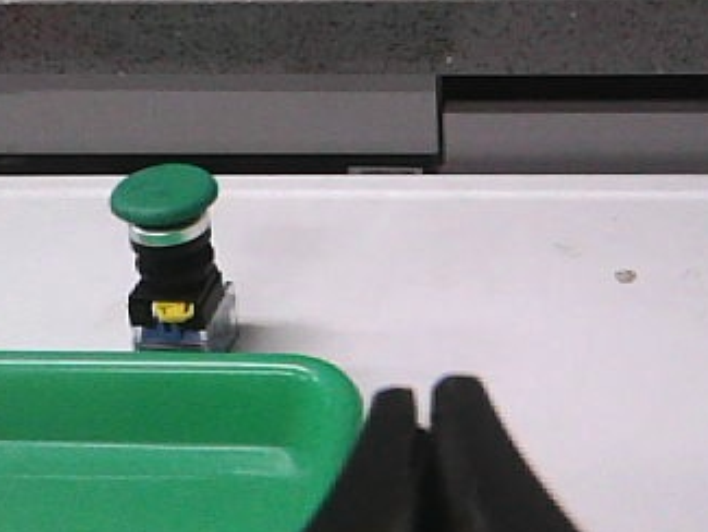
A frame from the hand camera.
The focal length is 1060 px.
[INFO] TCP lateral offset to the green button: left: 9.2 centimetres
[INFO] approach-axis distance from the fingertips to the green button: 26.2 centimetres
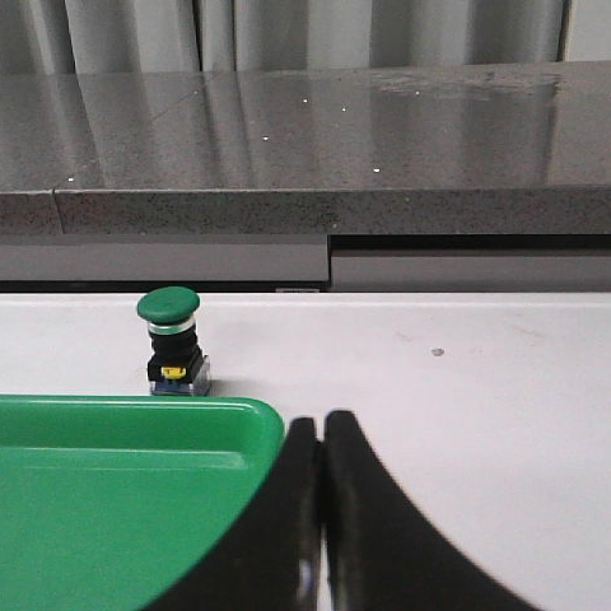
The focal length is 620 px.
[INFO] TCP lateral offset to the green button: left: 9.2 centimetres
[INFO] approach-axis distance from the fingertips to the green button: 26.2 centimetres
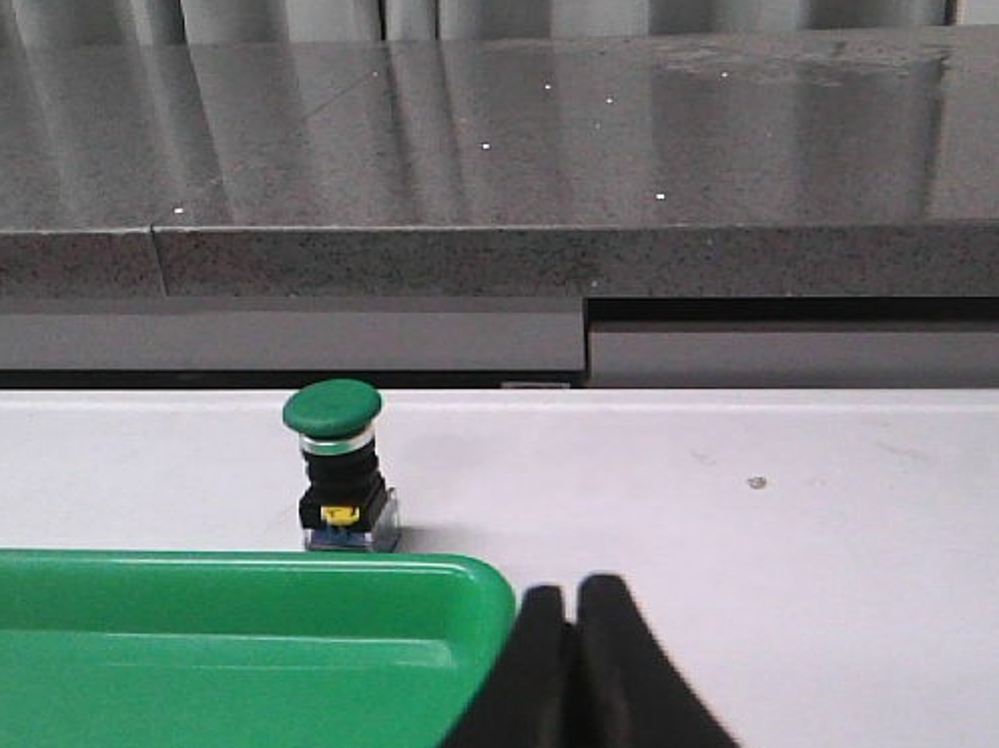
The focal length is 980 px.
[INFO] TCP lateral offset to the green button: left: 9.1 centimetres
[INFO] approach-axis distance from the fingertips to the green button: 25.9 centimetres
